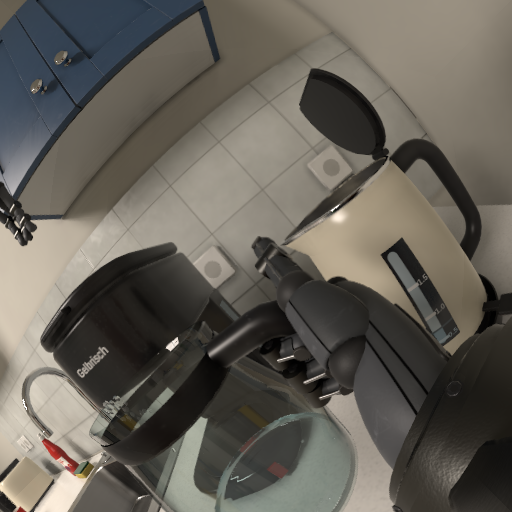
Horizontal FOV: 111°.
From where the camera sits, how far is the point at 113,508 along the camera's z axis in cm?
48.2

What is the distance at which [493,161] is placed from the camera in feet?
1.299

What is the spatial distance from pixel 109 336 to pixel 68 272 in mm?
540

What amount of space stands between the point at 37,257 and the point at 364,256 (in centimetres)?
85.0

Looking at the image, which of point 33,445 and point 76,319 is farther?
point 33,445

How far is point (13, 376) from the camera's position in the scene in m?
0.674

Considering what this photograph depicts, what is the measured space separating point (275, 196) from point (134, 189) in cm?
33.4

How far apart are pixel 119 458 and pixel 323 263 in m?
0.215

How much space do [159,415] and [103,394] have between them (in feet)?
0.670

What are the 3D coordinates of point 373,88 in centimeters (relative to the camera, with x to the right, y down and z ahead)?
(29.5, -42.0, 52.7)

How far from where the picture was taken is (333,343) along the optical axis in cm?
7.6

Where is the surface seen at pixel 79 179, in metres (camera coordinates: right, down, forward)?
(-0.434, -0.188, 0.532)

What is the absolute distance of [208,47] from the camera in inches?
18.01

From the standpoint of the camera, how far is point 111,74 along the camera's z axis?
344 millimetres

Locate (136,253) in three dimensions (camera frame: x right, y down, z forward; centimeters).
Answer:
(-13.9, -0.3, 28.7)

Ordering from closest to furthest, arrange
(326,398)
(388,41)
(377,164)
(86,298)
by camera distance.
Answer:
(326,398) → (86,298) → (377,164) → (388,41)

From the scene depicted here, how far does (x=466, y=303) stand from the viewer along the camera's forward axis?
18.6 cm

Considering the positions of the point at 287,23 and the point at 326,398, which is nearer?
the point at 326,398

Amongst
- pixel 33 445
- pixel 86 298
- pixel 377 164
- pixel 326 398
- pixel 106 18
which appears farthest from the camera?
pixel 33 445

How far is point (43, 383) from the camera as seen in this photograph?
26.26 inches

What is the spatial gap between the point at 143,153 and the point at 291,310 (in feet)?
2.009

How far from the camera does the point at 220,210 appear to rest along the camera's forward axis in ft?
1.894
